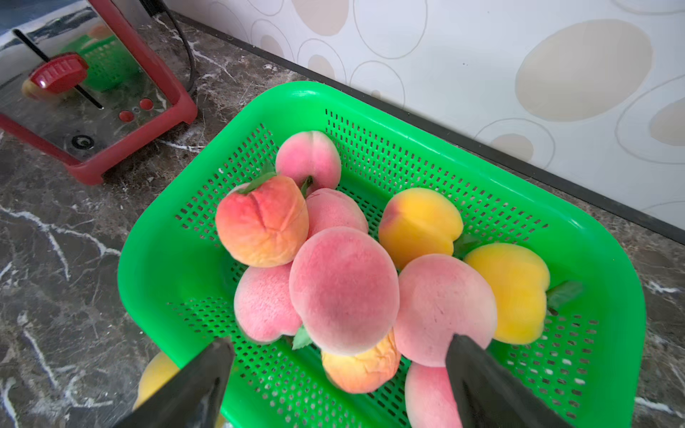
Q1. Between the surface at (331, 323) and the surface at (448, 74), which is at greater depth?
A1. The surface at (448, 74).

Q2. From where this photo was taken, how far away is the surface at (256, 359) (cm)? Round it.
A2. 20 centimeters.

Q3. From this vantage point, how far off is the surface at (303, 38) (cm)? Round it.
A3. 40 centimeters.

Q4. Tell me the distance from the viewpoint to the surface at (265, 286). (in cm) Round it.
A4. 20 centimeters.

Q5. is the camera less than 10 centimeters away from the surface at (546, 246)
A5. No.

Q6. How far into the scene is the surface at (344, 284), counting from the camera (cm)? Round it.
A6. 15 centimeters.

